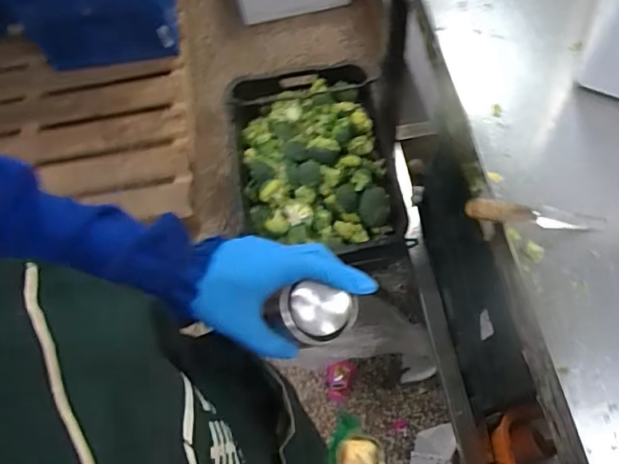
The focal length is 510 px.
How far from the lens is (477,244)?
107.0cm

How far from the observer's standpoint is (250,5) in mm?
2020

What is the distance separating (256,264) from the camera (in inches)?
16.16

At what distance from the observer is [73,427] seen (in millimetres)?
247

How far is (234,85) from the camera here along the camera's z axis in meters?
1.573

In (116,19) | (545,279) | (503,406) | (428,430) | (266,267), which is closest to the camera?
(266,267)

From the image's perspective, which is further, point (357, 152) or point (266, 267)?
point (357, 152)

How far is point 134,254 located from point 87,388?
0.534ft

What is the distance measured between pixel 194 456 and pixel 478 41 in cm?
74.0

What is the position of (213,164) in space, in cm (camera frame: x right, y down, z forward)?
(-31.4, -22.8, 176.5)

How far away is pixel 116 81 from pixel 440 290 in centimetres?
133.1

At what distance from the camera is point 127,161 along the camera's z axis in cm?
168.4

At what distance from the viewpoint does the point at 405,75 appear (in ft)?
5.119

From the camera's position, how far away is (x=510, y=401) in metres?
1.045

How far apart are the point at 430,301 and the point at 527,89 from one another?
779mm

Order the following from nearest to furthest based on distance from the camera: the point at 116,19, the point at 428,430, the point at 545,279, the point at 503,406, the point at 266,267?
the point at 266,267 → the point at 545,279 → the point at 503,406 → the point at 428,430 → the point at 116,19

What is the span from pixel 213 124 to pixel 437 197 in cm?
92.5

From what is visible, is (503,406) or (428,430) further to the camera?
(428,430)

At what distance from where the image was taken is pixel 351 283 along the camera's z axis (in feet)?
1.351

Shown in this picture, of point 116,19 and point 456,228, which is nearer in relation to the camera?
point 456,228

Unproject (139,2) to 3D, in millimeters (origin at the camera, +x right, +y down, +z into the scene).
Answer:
(-523, -720, 1661)

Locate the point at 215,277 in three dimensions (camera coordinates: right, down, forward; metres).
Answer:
(-0.071, 0.035, 0.407)

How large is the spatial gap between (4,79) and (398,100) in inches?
54.35
